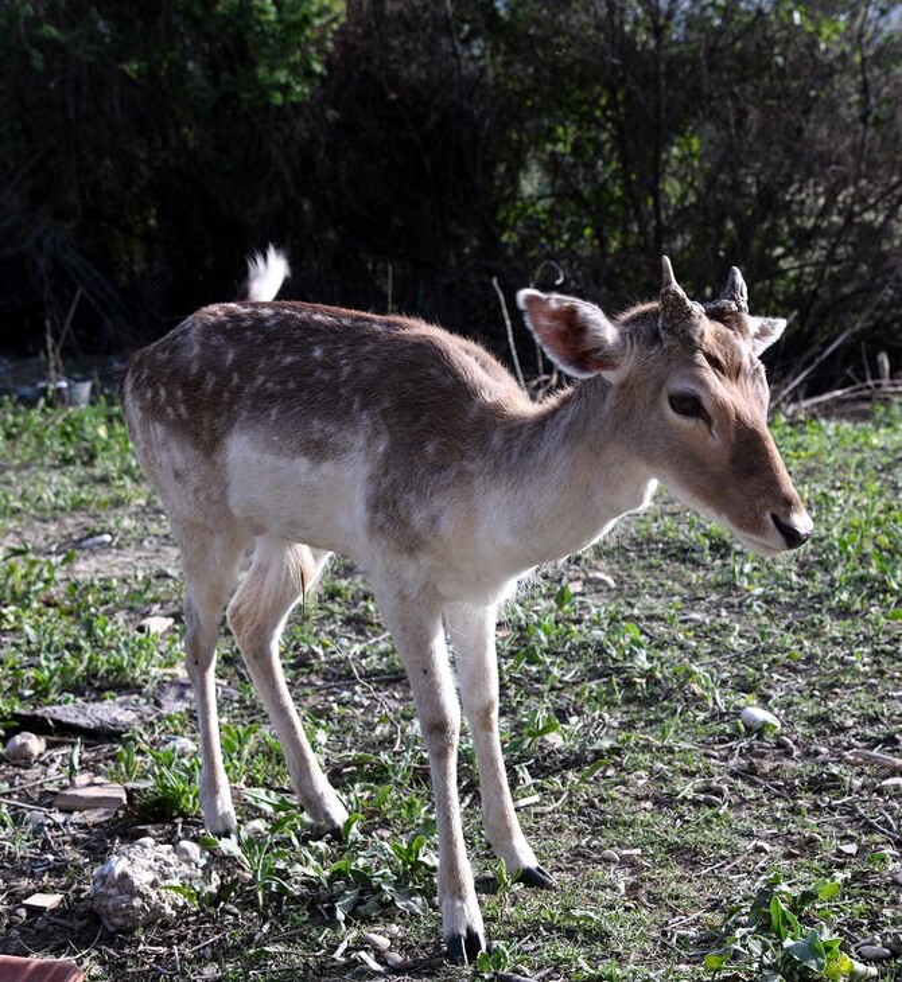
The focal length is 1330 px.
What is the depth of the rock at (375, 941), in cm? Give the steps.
Edges: (363, 938), (391, 945)
Physical span: about 8.3 cm
Span in the image = sqrt((391 - 363)^2 + (945 - 938)^2) = 29 px
Distance = focal length * physical span / span in the image = 1330 * 8.3 / 29 = 380.7 cm
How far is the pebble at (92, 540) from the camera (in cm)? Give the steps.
Edges: (76, 545), (113, 538)
Physical span: about 21.4 cm
Span in the image = sqrt((113 - 76)^2 + (545 - 538)^2) = 38 px
Distance = focal length * physical span / span in the image = 1330 * 21.4 / 38 = 749.0 cm
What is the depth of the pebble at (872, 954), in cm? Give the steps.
Edges: (856, 953), (892, 953)
Physical span: about 9.5 cm
Span in the image = 892 - 856 = 36 px
Distance = focal length * physical span / span in the image = 1330 * 9.5 / 36 = 351.0 cm
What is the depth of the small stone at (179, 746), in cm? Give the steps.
Edges: (164, 746), (197, 746)
Physical span: about 12.5 cm
Span in the image = 197 - 164 = 33 px
Distance = focal length * physical span / span in the image = 1330 * 12.5 / 33 = 503.8 cm
